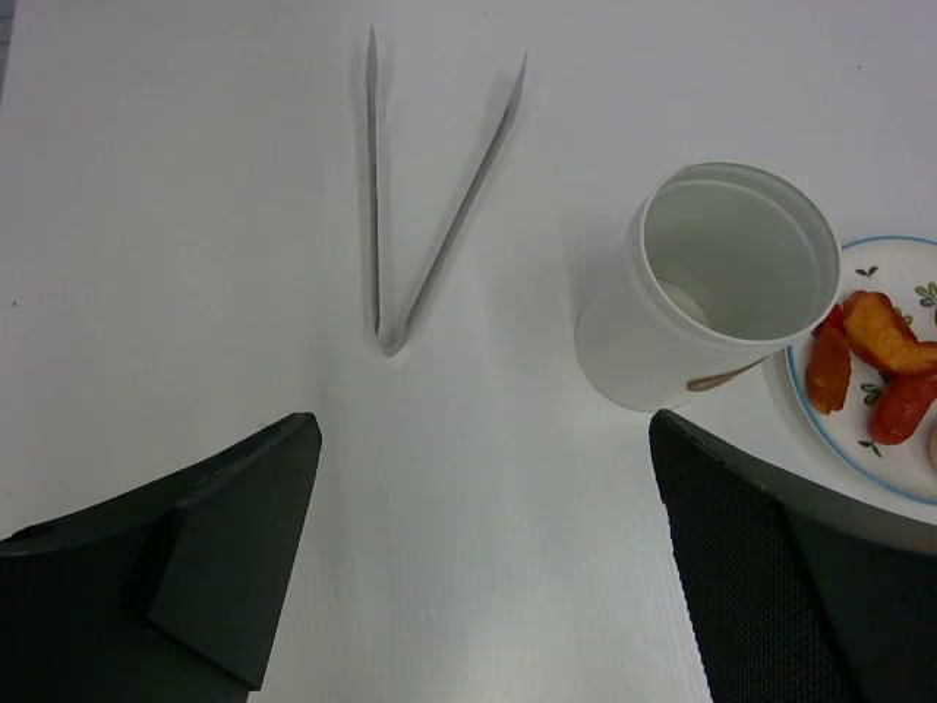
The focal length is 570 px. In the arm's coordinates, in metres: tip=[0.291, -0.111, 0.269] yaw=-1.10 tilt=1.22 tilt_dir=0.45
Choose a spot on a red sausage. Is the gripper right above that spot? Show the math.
Red sausage: at (905, 399)
Spot straight below the gripper: (461, 510)
Error right in the picture ≈ 0.304 m
Error up in the picture ≈ 0.072 m
Picture right, in the arm's axes = (cos(yaw), sin(yaw)) = (cos(-1.10), sin(-1.10)) = (0.454, -0.891)
Picture up, in the arm's axes = (-sin(yaw), cos(yaw)) = (0.891, 0.454)
Move = error right × picture right + error up × picture up = 0.304 × (0.454, -0.891) + 0.072 × (0.891, 0.454) = (0.202, -0.238) m
New position = tip + move = (0.291, -0.111) + (0.202, -0.238) = (0.493, -0.349) m
Distance to move = √(0.202² + (-0.238)²) = 0.312 m
Lined up (within 0.02 m)? 0.312 ≥ 0.02, so no
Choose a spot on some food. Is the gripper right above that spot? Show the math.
Food: at (883, 340)
Spot straight below the gripper: (461, 510)
Error right in the picture ≈ 0.294 m
Error up in the picture ≈ 0.113 m
Picture right, in the arm's axes = (cos(yaw), sin(yaw)) = (cos(-1.10), sin(-1.10)) = (0.454, -0.891)
Picture up, in the arm's axes = (-sin(yaw), cos(yaw)) = (0.891, 0.454)
Move = error right × picture right + error up × picture up = 0.294 × (0.454, -0.891) + 0.113 × (0.891, 0.454) = (0.234, -0.211) m
New position = tip + move = (0.291, -0.111) + (0.234, -0.211) = (0.525, -0.322) m
Distance to move = √(0.234² + (-0.211)²) = 0.315 m
Lined up (within 0.02 m)? 0.315 ≥ 0.02, so no
